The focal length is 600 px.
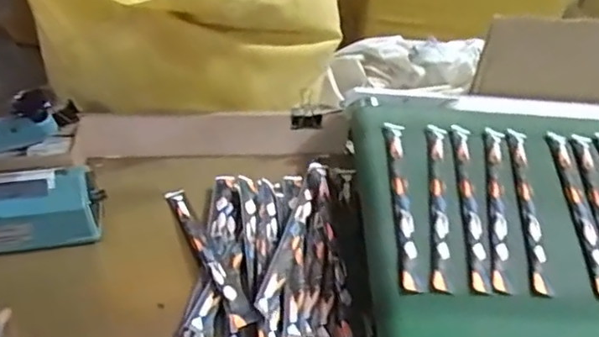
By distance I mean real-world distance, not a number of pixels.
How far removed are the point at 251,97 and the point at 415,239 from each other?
0.308 meters

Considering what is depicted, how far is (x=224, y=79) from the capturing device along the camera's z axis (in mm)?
770

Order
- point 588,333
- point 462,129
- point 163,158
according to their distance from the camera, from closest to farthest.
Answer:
point 588,333 < point 462,129 < point 163,158

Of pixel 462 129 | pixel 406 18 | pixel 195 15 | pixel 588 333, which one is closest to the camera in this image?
pixel 588 333

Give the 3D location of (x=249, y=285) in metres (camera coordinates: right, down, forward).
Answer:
(-0.056, 0.131, 0.677)

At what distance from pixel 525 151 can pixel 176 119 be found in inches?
17.38

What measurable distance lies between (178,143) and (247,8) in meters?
0.215

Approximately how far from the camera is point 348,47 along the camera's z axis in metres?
1.158

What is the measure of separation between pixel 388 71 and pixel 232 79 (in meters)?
0.458

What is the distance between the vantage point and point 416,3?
125.8cm

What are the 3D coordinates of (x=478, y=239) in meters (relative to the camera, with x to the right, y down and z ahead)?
(0.183, 0.072, 0.623)

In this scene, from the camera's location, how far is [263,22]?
76.3 cm

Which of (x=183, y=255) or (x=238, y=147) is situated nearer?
(x=183, y=255)

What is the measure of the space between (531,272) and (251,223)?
0.322 m

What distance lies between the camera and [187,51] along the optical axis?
2.363 ft

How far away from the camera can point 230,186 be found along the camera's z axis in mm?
778

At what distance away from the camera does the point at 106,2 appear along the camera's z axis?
63.7 cm

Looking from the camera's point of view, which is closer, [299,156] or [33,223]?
[33,223]

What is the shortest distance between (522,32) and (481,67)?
6.4 centimetres

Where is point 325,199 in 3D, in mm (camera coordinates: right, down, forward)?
(31, 38, 746)

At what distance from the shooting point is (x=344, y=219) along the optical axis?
0.724 meters

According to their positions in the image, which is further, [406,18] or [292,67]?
[406,18]

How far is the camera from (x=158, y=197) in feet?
2.566
